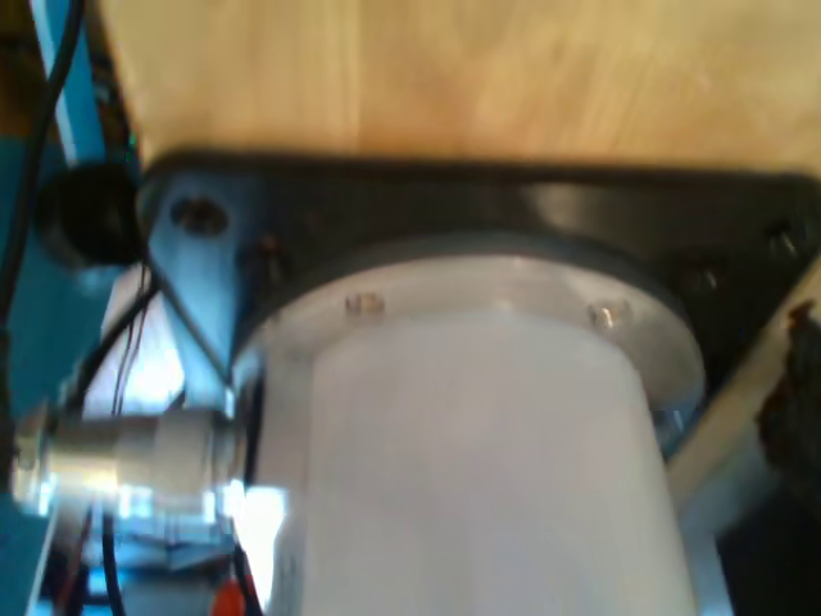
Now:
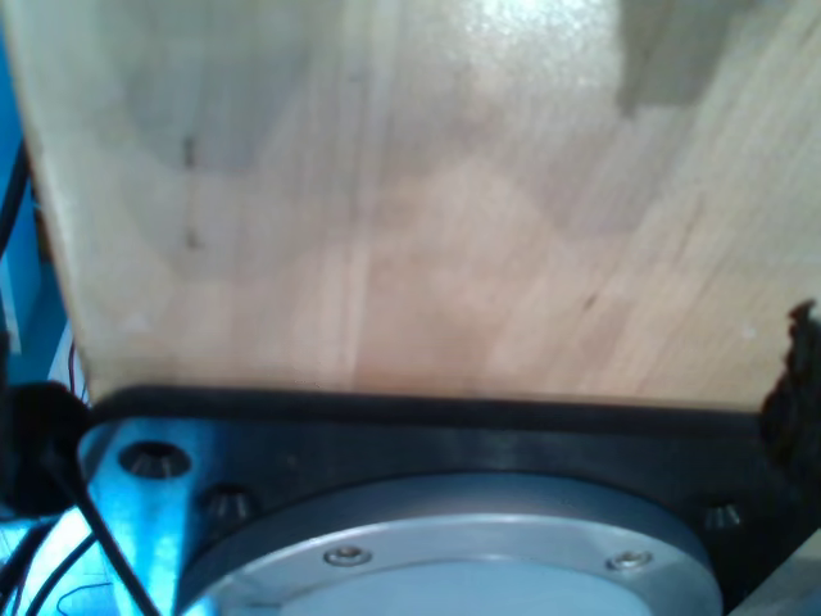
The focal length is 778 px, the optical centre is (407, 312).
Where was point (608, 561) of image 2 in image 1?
[590, 309]
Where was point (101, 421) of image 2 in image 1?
[153, 176]
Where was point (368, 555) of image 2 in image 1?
[381, 301]
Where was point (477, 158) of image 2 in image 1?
out of view
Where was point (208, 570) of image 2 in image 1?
[253, 320]
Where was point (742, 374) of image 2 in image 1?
[704, 126]
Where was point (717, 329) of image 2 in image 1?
[676, 77]
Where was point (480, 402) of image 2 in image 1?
[471, 162]
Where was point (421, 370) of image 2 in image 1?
[416, 128]
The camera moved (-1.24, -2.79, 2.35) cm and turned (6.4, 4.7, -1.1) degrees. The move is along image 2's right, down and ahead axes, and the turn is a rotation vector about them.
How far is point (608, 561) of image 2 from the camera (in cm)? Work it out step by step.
Match in image 1: (590, 309)
Lens distortion: small
Corrected for the turn = (590, 309) rotated by (-6.4, -4.7, 1.1) degrees = (524, 399)
Parallax in y = 399 - 561 = -162 px
Pixels from centre = 399 - 312 = 87 px
Depth = (focal length * move down - pixels from centre * move ahead) / parallax = (778 * (-2.79) - 87 * 2.35) / (-162) = (-2170.62 - 204.45) / (-162) = -2375.07 / (-162) = 14.7 cm
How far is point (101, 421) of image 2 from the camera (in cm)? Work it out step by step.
Match in image 1: (153, 176)
Lens distortion: small
Corrected for the turn = (153, 176) rotated by (-6.4, -4.7, 1.1) degrees = (86, 256)
Parallax in y = 256 - 421 = -165 px
Pixels from centre = 256 - 312 = -56 px
Depth = (focal length * move down - pixels from centre * move ahead) / parallax = (778 * (-2.79) - (-56) * 2.35) / (-165) = (-2170.62 - (-131.6)) / (-165) = -2039.02 / (-165) = 12.4 cm
